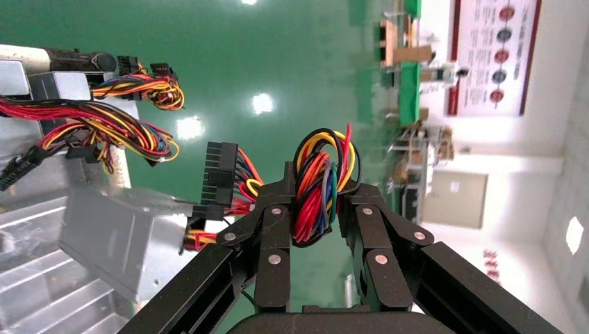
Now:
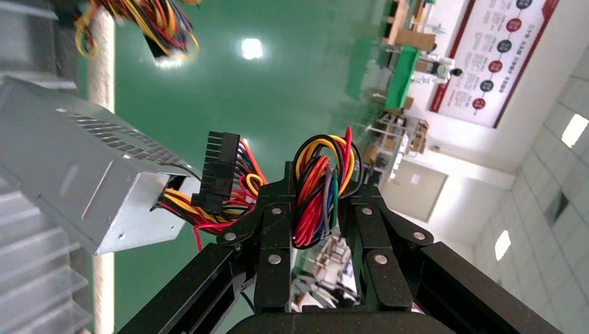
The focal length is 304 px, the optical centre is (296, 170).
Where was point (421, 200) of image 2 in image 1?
[468, 207]
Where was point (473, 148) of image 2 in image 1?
[505, 141]
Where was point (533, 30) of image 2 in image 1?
[528, 13]
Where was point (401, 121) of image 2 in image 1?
[421, 133]
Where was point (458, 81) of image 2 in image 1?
[468, 81]
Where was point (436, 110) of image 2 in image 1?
[454, 114]
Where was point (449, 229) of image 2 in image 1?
[507, 230]
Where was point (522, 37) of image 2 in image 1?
[519, 22]
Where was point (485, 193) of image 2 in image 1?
[535, 183]
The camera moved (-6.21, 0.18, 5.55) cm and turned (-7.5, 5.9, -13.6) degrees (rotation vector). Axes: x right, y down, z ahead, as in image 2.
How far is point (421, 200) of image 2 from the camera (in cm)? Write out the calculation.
In image 1: (468, 207)
Lens distortion: small
Corrected for the turn = (468, 207) rotated by (7.5, -5.9, 13.6) degrees = (419, 200)
Disparity in x = 419 - 421 = -2 px, too small to triangulate
Depth by eye ≈ 1122.7 cm
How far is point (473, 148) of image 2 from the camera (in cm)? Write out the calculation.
In image 1: (505, 141)
Lens distortion: small
Corrected for the turn = (505, 141) rotated by (7.5, -5.9, 13.6) degrees = (469, 148)
Disparity in x = 469 - 473 = -4 px, too small to triangulate
Depth by eye ≈ 1029.7 cm
